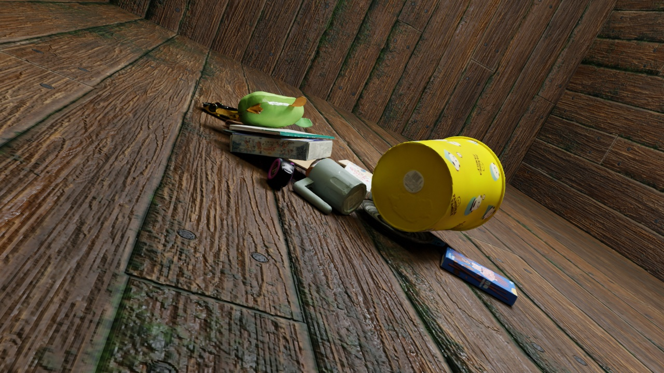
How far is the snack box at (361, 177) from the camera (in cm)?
126.0
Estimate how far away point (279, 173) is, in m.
0.935
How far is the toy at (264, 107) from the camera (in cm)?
119.3
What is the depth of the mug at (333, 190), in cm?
99.3
